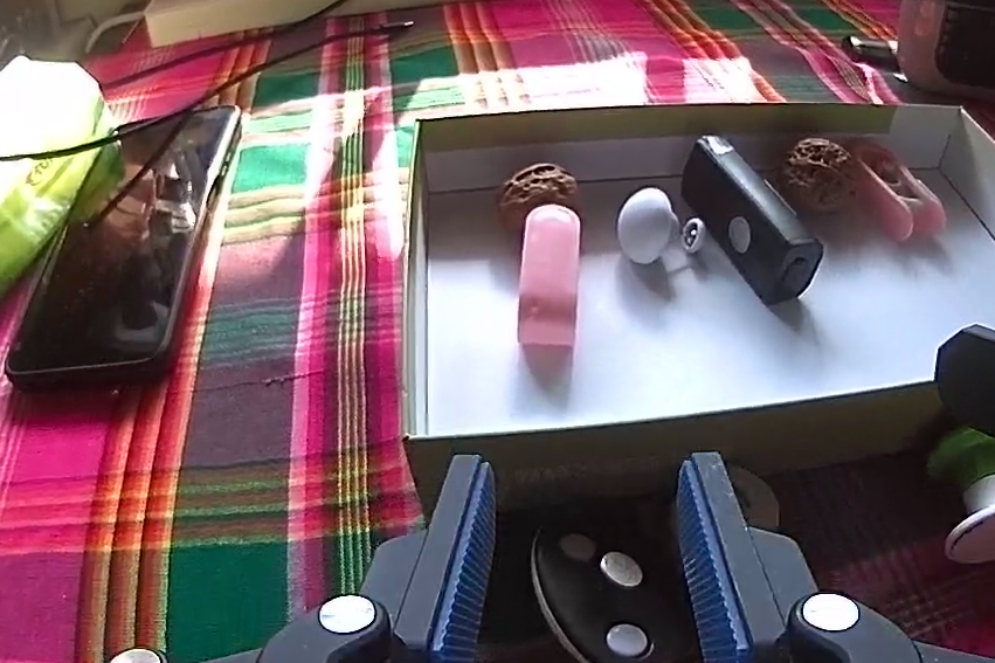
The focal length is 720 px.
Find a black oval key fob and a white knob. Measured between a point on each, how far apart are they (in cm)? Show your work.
Black oval key fob: at (603, 603), depth ≈ 15.0 cm
White knob: at (647, 226), depth ≈ 24.2 cm
Difference across the image ≈ 9.3 cm
Depth difference = 24.2 − 15.0 = 9.2 cm
Distance = √(difference across the image² + depth difference²) = √(9.3² + 9.2²) = 13.1 cm
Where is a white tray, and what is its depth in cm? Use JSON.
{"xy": [703, 422], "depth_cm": 16.7}
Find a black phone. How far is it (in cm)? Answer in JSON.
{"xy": [130, 247], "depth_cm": 24.5}
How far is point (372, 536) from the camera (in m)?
0.179
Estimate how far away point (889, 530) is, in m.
0.184
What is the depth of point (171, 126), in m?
0.303
